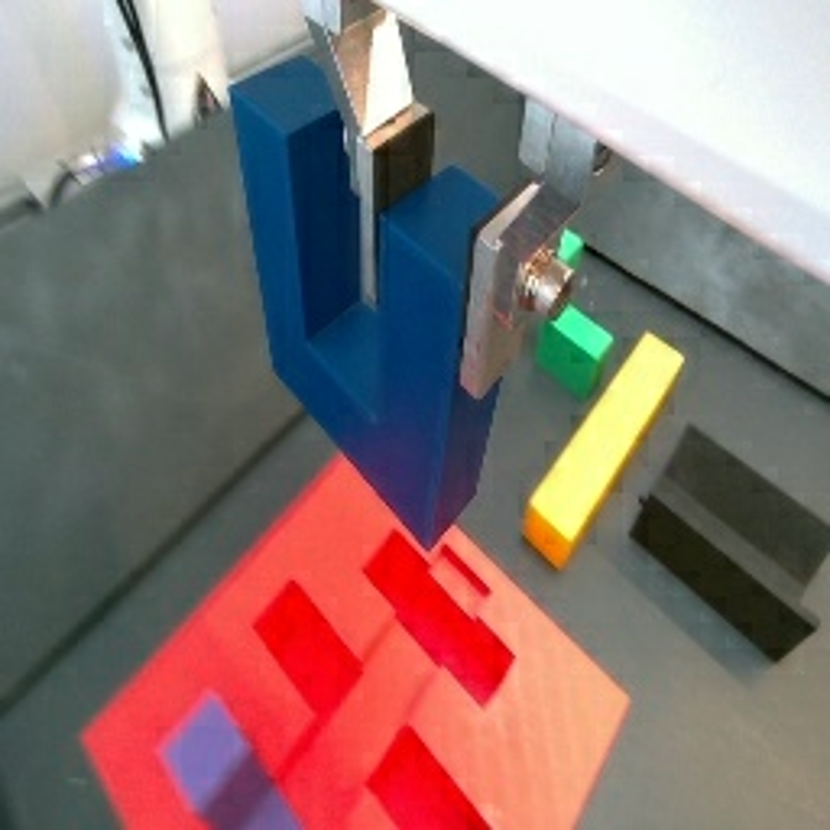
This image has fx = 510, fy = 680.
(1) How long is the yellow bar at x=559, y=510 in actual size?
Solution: 20.3 cm
